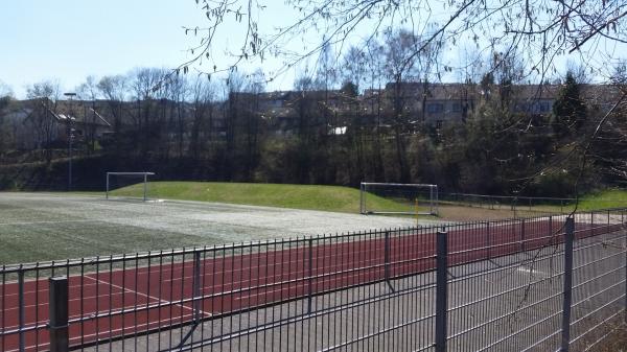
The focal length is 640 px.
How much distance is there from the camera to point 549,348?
6281 millimetres

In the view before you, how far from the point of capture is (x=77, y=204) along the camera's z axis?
131 ft

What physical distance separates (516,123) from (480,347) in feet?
6.59

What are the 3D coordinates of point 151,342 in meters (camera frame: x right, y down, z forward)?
(-2.05, 2.10, 8.06)

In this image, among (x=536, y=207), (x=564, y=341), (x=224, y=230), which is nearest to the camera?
(x=564, y=341)

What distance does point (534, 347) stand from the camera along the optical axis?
19.9 ft

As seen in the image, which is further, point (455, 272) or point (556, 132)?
point (556, 132)

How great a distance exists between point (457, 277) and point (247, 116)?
241 feet

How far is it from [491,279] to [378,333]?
1670 mm

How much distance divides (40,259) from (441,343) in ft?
48.7

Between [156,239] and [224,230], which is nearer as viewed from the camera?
[156,239]

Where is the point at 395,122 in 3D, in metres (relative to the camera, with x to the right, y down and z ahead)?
(1.14, -0.74, 8.90)

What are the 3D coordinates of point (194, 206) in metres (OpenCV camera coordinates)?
(-7.61, 1.94, 41.00)

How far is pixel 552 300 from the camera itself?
20.7ft

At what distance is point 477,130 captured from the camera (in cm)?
1847

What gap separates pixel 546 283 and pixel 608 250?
72.8 inches

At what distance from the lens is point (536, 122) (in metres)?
6.52

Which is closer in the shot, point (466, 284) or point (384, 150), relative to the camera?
point (466, 284)

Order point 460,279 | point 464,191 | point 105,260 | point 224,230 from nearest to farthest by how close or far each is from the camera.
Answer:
point 105,260
point 460,279
point 224,230
point 464,191

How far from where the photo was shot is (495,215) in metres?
37.9

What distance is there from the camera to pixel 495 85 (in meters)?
5.93

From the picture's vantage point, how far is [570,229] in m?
6.09

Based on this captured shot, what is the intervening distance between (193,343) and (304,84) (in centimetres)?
239
